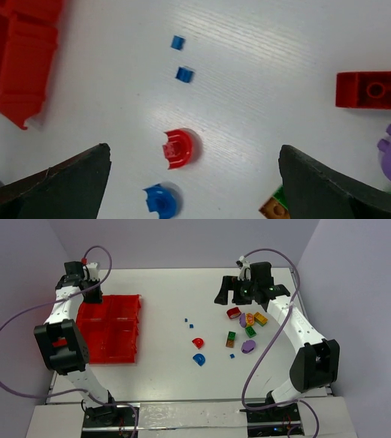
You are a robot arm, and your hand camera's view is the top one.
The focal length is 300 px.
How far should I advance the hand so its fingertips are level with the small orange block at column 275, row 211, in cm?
4.5 centimeters.
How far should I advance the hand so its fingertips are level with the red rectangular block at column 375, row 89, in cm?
9.5 centimeters.
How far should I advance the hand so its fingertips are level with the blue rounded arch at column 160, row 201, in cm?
7.7 centimeters.
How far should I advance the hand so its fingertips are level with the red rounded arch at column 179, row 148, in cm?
12.1 centimeters.
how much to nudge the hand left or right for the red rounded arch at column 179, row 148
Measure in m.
Left by 0.025 meters.
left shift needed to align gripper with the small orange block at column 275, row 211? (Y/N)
N.
